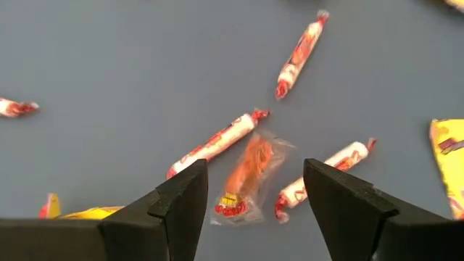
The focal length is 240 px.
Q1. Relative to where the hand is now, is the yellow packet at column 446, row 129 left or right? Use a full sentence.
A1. Measured against the claw, the yellow packet at column 446, row 129 lies right.

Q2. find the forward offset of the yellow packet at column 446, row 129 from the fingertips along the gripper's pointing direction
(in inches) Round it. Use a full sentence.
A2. Moving straight along its axis, the tool tip reaches the level of the yellow packet at column 446, row 129 after 2 inches.

